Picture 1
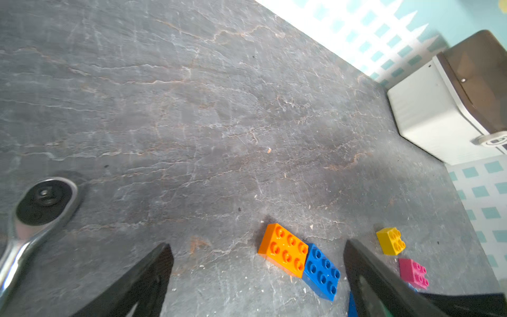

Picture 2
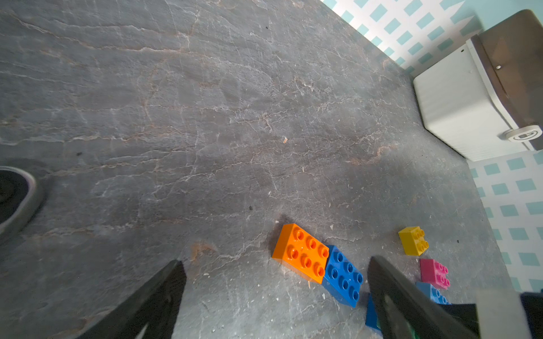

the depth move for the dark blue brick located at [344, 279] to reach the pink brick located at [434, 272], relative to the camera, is farther
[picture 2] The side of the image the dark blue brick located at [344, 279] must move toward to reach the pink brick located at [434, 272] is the right.
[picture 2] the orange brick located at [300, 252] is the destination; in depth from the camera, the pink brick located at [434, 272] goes closer
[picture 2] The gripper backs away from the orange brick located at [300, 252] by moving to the left.
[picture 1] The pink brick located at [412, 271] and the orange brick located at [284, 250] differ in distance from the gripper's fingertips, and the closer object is the orange brick.
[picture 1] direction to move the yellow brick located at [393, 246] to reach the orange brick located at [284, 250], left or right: left
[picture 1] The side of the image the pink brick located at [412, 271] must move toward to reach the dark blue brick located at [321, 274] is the left.
